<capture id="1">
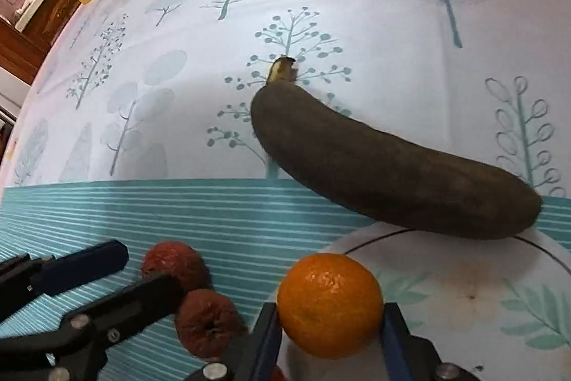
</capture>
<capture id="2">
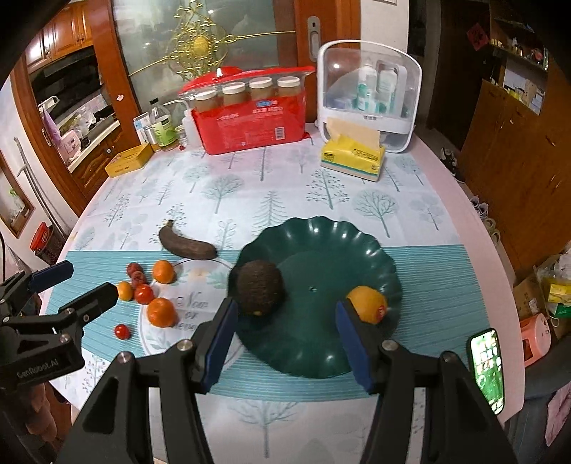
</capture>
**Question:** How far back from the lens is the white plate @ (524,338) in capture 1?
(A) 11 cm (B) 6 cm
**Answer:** A

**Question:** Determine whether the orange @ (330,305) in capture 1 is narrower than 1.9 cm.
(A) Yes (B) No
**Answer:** B

